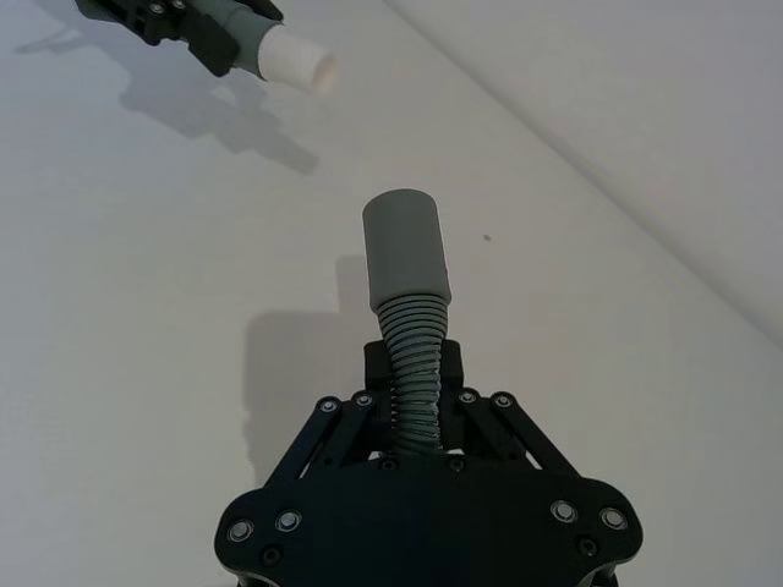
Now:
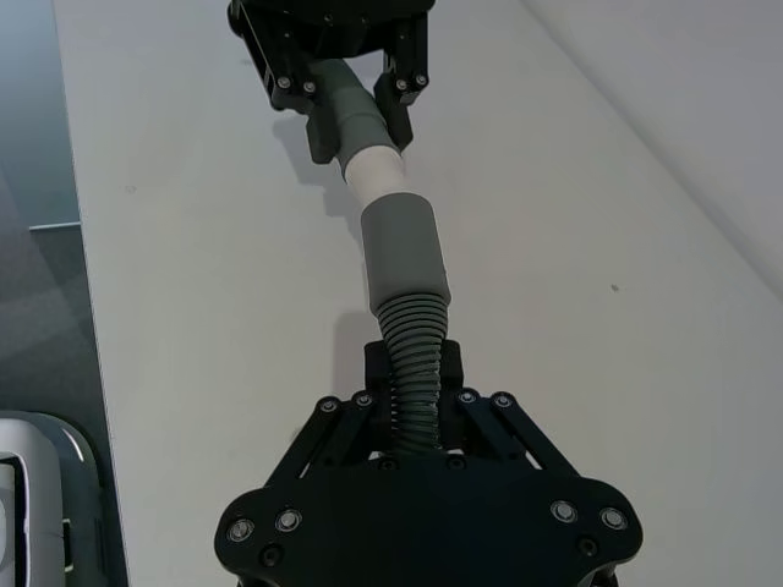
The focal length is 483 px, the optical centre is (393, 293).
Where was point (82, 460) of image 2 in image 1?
out of view
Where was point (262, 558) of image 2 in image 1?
on the gripper
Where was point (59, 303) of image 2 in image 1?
out of view
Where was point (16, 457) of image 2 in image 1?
out of view
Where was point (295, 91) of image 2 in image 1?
moved
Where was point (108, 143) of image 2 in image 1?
out of view
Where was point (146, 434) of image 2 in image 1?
out of view
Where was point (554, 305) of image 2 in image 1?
hidden
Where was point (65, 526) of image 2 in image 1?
out of view
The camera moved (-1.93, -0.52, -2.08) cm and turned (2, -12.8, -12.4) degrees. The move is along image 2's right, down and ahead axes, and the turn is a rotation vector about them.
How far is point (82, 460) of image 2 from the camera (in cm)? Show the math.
Match in image 1: out of view, so can't triangulate
Depth by eye ≈ 81.9 cm
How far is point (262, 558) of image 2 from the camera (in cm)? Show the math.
Match in image 1: it moves with the camera, so can't triangulate
Depth by eye ≈ 9.5 cm
